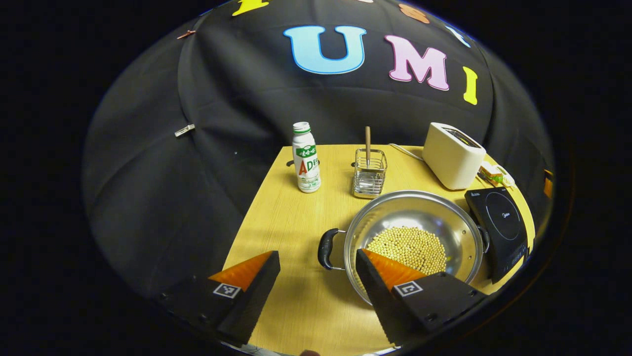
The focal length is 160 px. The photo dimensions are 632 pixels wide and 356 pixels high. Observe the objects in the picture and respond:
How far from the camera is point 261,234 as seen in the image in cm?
31.4

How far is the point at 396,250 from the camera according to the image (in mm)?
250

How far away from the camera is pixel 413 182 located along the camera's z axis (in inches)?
16.44

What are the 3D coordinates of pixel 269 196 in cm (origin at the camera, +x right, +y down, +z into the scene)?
(-12.1, 4.6, 41.4)

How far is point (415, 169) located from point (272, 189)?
0.478m

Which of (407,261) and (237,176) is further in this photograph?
(237,176)

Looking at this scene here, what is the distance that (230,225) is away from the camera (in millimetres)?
713

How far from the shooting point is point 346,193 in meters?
0.411

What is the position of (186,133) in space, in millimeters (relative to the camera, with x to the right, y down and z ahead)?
(-556, -238, 489)

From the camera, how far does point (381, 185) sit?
0.363 metres

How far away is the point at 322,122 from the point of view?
0.637 meters

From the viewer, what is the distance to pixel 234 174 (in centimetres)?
71.5

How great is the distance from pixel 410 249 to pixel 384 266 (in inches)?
8.28

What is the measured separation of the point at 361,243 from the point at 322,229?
0.309ft

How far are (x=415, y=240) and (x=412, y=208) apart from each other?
0.257 feet

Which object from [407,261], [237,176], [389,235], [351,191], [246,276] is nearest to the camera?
[246,276]

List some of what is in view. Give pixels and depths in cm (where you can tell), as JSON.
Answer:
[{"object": "wire basket", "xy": [369, 173]}, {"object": "white bottle", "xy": [305, 158], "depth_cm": 35.8}, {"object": "white toaster", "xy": [452, 155]}, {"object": "wooden table", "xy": [291, 222], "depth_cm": 34.1}]

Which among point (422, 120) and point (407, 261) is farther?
point (422, 120)
